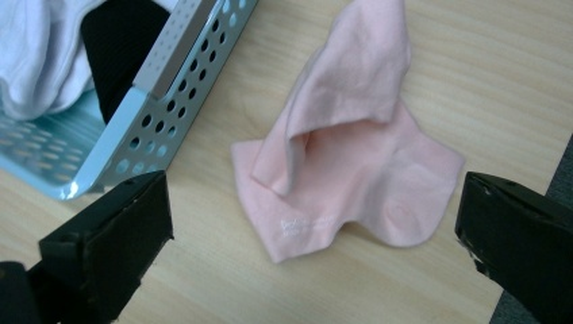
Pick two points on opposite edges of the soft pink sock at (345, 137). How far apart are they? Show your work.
Actual size ≈ 12.9 cm
Edge pixels: (237, 179), (408, 113)
Size in pixels = sqrt((408 - 237)^2 + (179 - 113)^2) = 183 px
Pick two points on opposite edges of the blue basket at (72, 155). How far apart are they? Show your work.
Actual size ≈ 15.2 cm
Edge pixels: (22, 178), (233, 46)
Size in pixels = sqrt((233 - 22)^2 + (178 - 46)^2) = 249 px
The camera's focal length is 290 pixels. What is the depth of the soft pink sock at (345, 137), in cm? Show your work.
Depth = focal length * actual size / size in pixels = 290 * 12.9 / 183 = 20.4 cm
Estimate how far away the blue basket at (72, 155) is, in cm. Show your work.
Depth = focal length * actual size / size in pixels = 290 * 15.2 / 249 = 17.7 cm
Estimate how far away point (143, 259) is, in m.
0.075
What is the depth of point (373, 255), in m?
0.197
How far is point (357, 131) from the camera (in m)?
0.207
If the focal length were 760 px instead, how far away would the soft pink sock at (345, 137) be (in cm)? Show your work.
Depth = focal length * actual size / size in pixels = 760 * 12.9 / 183 = 53.6 cm
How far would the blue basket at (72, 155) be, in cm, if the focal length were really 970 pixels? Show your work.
Depth = focal length * actual size / size in pixels = 970 * 15.2 / 249 = 59.2 cm
